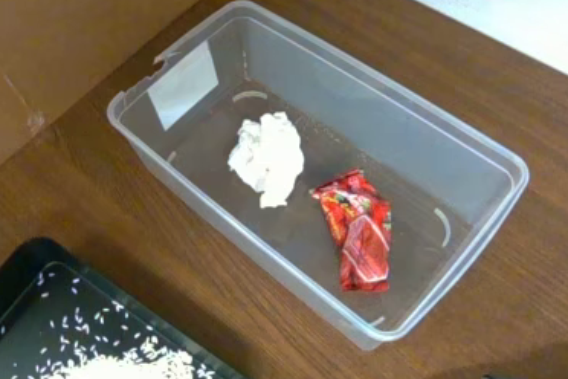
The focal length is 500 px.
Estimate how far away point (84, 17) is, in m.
0.514
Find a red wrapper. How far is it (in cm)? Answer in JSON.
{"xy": [355, 207], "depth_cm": 44.1}
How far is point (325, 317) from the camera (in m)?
0.422
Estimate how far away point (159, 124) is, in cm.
50.8
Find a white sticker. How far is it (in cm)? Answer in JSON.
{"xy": [190, 81], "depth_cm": 50.8}
